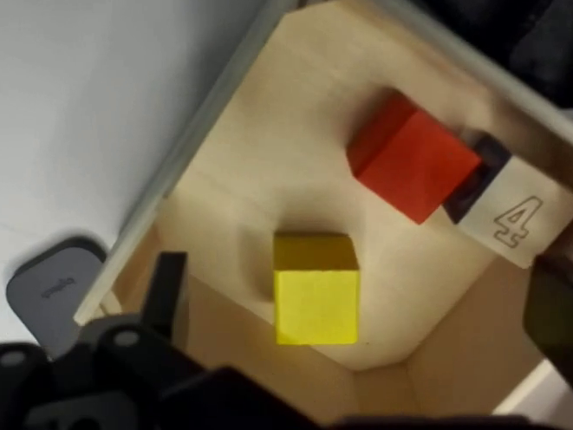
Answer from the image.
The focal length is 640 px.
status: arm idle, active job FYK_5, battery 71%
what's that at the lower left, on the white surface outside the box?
It's a dark grey, rounded flat-looking object with a small logo on it.
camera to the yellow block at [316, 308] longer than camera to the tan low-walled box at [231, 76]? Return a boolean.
True
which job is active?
The active job is FYK_5.
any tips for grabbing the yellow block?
grip opposite sides, lift straight up
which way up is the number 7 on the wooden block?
The number on that block is a 4, not a 7.
